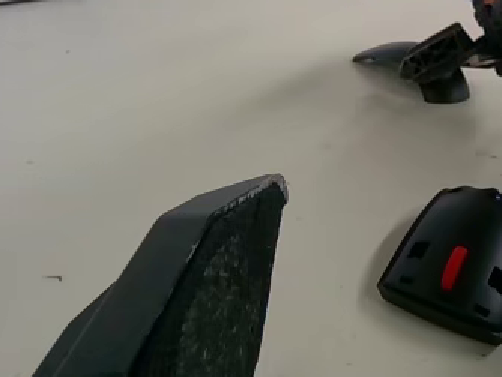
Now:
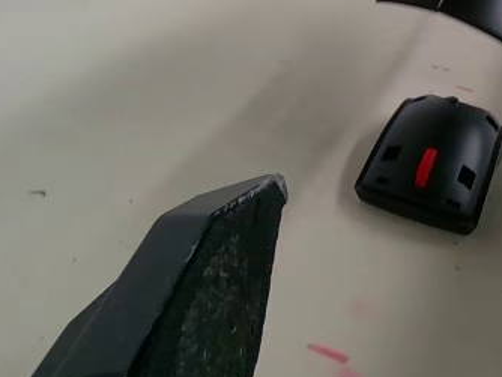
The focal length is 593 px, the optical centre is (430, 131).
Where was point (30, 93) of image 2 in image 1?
[71, 174]
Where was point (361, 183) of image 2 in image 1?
[384, 282]
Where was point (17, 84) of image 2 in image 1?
[61, 165]
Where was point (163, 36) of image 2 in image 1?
[209, 119]
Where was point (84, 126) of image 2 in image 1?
[115, 209]
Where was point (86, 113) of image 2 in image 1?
[119, 195]
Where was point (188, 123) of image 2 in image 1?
hidden
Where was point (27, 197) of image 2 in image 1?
[42, 282]
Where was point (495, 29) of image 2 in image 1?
moved
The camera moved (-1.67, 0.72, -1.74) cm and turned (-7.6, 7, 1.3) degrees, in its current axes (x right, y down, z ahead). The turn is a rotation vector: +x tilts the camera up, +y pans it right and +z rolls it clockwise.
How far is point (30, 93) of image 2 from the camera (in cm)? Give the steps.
In image 1: (71, 174)
Lens distortion: too large to triangulate
Depth ≈ 28.1 cm
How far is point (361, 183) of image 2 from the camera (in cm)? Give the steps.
In image 1: (384, 282)
Lens distortion: small
With the camera's turn undone = (384, 282) rotated by (7.6, -7, -1.3) degrees = (315, 204)
Shift in x = 315 - 361 = -46 px
Pixels from centre = 315 - 430 = -115 px
Depth = (focal length * move right - pixels from centre * move ahead) / shift = (593 * (-1.67) - (-115) * (-1.74)) / (-46) = (-990.31 - 200.1) / (-46) = -1190.41 / (-46) = 25.9 cm
